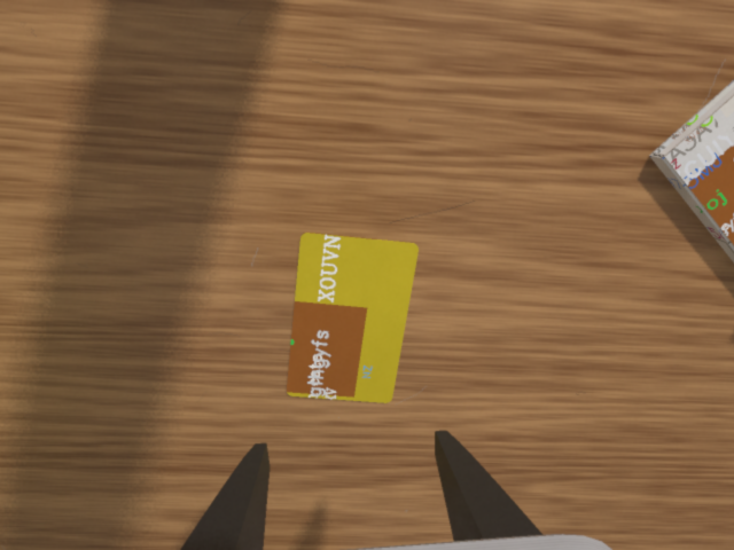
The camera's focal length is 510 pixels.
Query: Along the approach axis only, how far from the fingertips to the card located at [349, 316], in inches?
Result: 3.4 inches.
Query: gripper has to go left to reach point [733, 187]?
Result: No.
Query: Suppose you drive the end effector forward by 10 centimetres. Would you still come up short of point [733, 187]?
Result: No.
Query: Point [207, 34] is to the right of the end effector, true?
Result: No.
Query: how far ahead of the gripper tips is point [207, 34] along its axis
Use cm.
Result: 8.8 centimetres.
